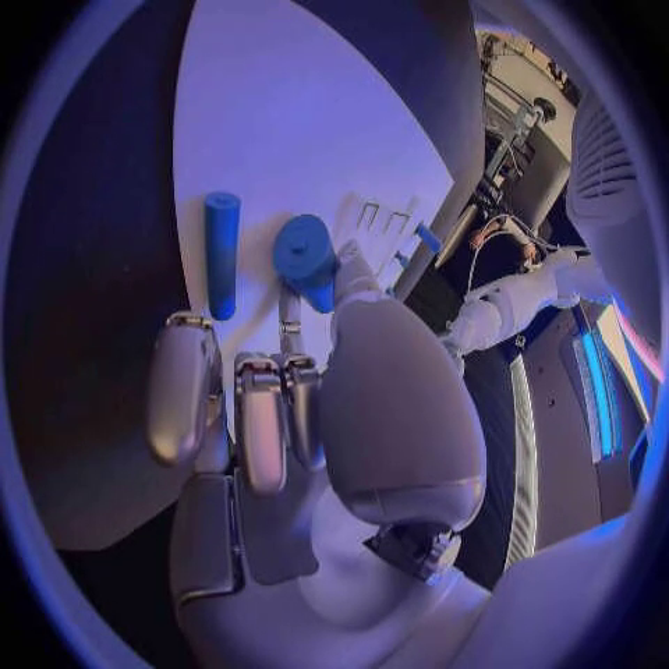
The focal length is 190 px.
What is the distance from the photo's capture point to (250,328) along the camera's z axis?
0.14 m

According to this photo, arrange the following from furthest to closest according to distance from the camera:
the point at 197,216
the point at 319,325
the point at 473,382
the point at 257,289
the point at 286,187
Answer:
1. the point at 473,382
2. the point at 319,325
3. the point at 257,289
4. the point at 286,187
5. the point at 197,216

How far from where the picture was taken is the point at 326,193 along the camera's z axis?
4.16 inches

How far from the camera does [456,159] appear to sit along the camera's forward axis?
207 mm

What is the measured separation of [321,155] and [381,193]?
0.258 feet

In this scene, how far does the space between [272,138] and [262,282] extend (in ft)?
0.23

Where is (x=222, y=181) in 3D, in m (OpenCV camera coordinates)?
(-0.044, -0.050, 0.060)

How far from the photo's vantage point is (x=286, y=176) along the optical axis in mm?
80

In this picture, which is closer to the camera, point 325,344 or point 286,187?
point 286,187

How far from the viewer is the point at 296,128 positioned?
6.6 cm

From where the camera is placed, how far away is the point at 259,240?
0.10 m

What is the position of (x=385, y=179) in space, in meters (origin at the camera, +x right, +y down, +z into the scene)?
(0.046, -0.102, 0.133)

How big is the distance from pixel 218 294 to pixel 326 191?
80 mm

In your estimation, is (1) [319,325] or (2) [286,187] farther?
(1) [319,325]

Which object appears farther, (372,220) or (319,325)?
(319,325)

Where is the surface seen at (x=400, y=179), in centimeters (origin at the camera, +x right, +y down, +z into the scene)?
(6.6, -11.5, 14.6)

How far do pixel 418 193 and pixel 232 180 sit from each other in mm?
211

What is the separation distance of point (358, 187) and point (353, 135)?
35mm

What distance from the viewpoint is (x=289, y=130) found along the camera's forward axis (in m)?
0.06

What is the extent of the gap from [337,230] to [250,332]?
93 mm

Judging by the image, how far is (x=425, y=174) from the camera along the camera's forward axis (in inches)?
6.76

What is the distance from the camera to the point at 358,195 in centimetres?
12.7

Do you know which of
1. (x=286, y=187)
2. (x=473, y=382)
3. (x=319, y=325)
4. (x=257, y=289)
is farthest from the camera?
(x=473, y=382)
